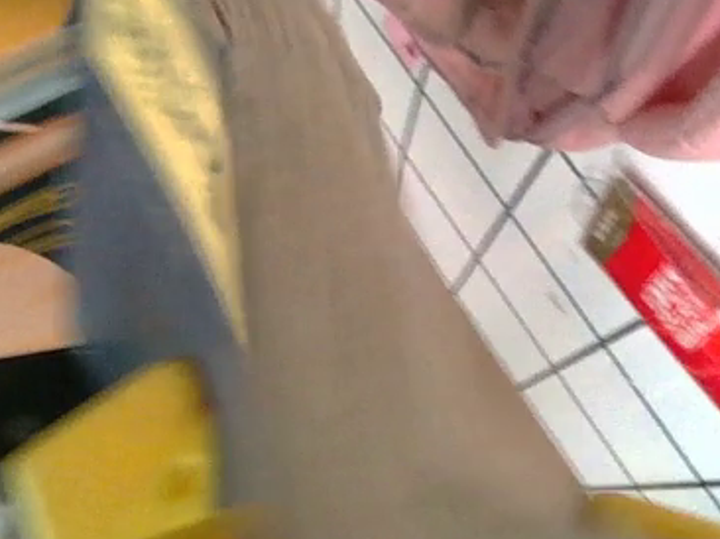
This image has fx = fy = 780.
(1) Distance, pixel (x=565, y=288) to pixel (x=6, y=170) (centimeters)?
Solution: 57.7 cm
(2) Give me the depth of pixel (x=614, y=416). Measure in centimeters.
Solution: 50.7 cm
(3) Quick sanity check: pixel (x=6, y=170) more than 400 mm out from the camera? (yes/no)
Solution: yes
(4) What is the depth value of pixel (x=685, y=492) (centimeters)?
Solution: 46.9 cm
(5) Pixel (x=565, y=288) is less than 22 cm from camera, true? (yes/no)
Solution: no
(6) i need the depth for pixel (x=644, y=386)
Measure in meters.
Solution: 0.444 m
